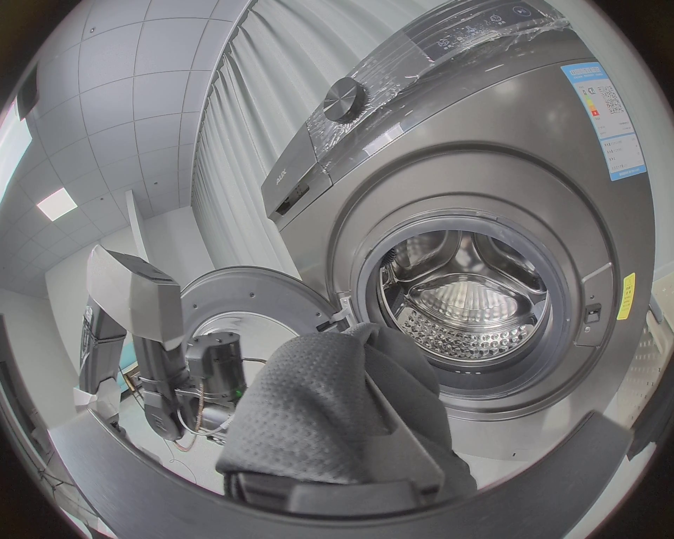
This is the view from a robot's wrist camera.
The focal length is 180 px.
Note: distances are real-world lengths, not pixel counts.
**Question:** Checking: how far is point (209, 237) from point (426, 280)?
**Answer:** 3.909 m.

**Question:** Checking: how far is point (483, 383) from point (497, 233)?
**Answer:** 0.266 m.

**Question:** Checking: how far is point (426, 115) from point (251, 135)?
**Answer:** 1.495 m.

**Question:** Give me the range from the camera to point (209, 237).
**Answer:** 3.145 m.

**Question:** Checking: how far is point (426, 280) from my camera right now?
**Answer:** 0.540 m.

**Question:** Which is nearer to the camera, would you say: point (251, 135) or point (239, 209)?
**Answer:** Point (251, 135).

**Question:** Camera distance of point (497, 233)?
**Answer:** 0.148 m.

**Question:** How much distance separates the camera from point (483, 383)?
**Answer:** 0.230 m.

